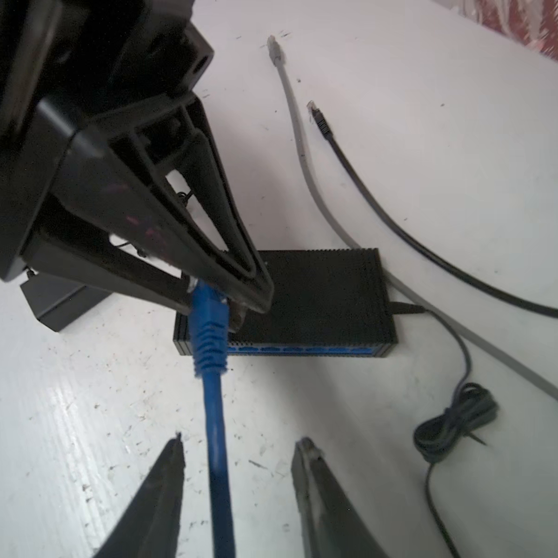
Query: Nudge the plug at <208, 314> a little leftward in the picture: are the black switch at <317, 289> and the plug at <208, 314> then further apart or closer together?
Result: further apart
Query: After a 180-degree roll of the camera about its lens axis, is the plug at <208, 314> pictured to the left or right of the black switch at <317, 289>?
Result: right
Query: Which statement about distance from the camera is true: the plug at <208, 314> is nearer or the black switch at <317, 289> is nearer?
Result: the plug is nearer
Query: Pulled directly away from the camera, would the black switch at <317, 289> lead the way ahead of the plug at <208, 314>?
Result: yes
